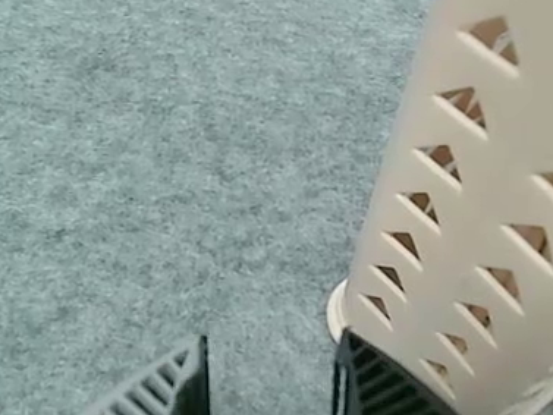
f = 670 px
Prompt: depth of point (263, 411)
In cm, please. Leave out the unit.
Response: 18.2

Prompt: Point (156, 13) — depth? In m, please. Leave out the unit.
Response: 0.274

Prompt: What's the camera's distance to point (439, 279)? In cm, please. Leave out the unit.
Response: 14.4

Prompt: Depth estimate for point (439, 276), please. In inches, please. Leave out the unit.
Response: 5.7

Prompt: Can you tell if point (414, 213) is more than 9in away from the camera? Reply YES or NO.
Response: NO.

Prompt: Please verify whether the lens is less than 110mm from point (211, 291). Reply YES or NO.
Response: NO.

